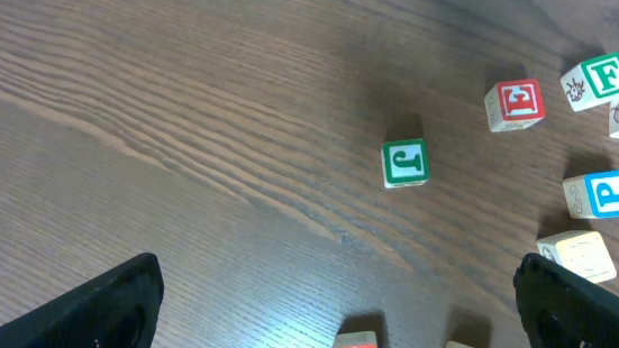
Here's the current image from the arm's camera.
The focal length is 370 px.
Need to move the gripper toward the cube at (598, 79) — which way sideways should it go?
right
Quick one: left or right to back the gripper off from the block at (513, 99)?
left
Would advancing the gripper 9 cm along its pointing direction carry the fingertips beyond the point level with the cube at (598, 79)? True or false?
false
